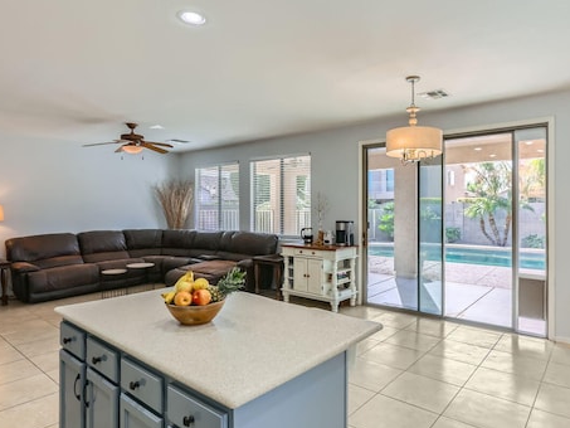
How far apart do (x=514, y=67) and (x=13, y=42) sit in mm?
3778

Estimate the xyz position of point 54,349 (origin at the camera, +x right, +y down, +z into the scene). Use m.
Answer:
(-2.25, 1.34, 3.98)

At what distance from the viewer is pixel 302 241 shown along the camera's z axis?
19.6 ft

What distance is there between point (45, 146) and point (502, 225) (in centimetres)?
757

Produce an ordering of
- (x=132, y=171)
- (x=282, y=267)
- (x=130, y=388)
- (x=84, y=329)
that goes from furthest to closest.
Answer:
(x=132, y=171) → (x=282, y=267) → (x=84, y=329) → (x=130, y=388)

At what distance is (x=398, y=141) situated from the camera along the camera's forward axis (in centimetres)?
282

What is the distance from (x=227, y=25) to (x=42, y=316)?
181 inches

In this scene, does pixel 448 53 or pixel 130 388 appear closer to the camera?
pixel 130 388

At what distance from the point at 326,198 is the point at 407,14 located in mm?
3626

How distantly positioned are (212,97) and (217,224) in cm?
400

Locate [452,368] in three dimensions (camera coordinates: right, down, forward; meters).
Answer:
(1.48, 1.35, 3.13)

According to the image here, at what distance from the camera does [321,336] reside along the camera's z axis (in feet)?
5.38

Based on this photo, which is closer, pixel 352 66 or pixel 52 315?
pixel 352 66

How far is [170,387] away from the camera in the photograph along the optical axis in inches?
56.0

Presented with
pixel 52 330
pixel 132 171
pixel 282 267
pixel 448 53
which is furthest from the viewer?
pixel 132 171

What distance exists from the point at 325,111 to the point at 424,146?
1988 mm

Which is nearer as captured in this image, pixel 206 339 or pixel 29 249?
pixel 206 339

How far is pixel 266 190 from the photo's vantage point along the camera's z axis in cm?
671

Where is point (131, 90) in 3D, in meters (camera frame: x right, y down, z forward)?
(-1.50, -1.24, 3.85)

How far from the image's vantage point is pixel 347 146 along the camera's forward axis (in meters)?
5.34

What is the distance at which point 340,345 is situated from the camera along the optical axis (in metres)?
1.53

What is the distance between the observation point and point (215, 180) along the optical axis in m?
7.68

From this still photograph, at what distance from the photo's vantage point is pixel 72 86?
3.76 meters
